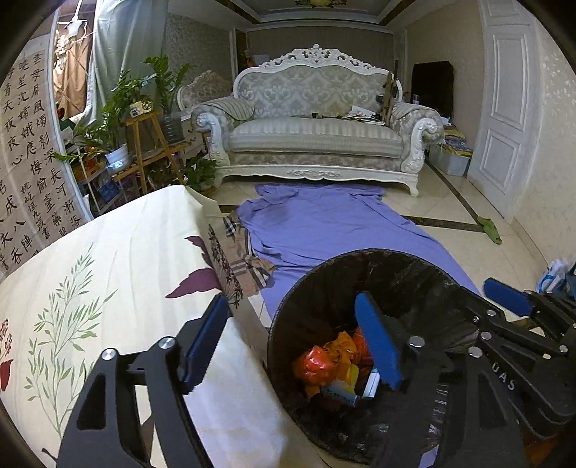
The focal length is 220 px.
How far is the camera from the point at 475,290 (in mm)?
812

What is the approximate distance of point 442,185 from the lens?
5.556 ft

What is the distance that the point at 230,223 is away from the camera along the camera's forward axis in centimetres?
130.1

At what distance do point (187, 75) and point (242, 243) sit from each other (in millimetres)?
3074

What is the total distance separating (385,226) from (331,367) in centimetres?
114.6

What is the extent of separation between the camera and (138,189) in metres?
1.231

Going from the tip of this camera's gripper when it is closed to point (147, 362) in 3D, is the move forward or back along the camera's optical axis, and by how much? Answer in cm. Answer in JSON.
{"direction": "back", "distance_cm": 7.7}

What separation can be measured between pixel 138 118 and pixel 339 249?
1.339 m

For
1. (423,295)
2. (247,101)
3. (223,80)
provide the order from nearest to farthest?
(423,295)
(247,101)
(223,80)

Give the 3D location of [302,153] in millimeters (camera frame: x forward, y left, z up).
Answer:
(1459, -83, 615)

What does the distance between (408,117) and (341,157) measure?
1.961 ft

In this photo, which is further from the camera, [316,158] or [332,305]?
[316,158]

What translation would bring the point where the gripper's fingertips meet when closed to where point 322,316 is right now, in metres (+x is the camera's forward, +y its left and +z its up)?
(0.178, -0.046, -0.074)

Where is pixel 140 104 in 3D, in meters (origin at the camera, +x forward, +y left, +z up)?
(0.870, 0.869, 0.793)

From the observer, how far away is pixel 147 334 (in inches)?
5.46

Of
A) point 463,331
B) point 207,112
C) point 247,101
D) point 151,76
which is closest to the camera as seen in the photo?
point 463,331

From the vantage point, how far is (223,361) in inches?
5.00

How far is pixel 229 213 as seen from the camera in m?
1.384

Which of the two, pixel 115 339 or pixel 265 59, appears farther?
pixel 265 59

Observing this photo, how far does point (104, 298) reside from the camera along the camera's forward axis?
0.163 meters

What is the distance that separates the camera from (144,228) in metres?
0.251

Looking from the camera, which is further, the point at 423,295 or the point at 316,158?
the point at 316,158

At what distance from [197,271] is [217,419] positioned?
0.424 ft

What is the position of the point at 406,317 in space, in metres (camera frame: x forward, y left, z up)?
(0.308, -0.187, -0.122)

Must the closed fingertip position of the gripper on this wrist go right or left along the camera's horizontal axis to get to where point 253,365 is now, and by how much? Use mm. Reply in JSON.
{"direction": "left", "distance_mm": 25}

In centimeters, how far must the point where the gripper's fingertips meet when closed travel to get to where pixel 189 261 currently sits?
12.2

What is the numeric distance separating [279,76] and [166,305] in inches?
86.44
